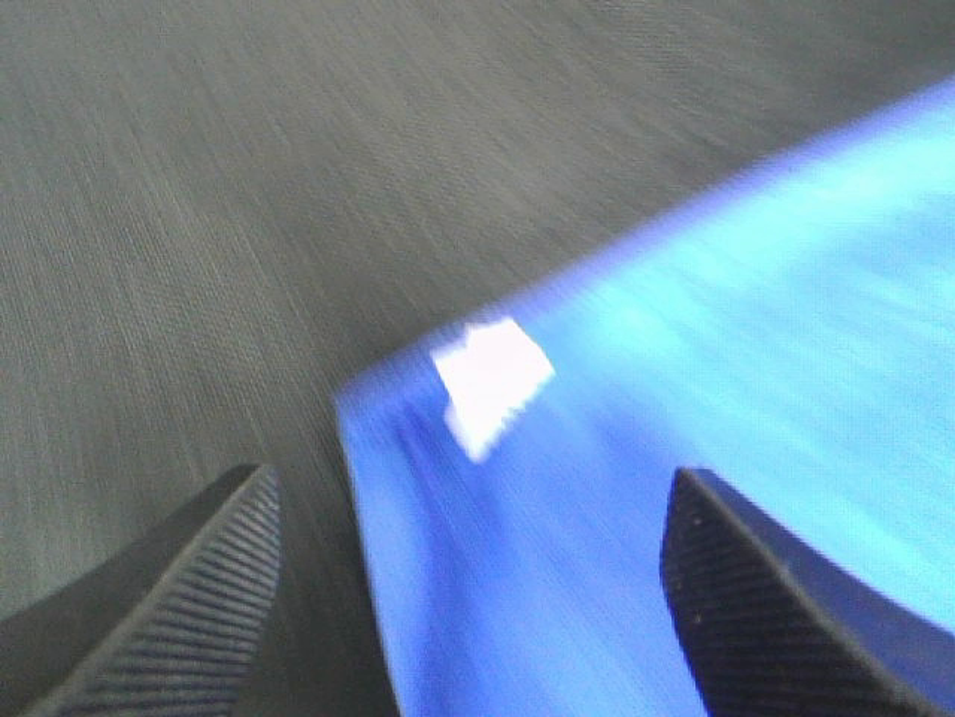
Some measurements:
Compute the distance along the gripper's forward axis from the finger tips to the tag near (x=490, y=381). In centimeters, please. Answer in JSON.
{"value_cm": 8}

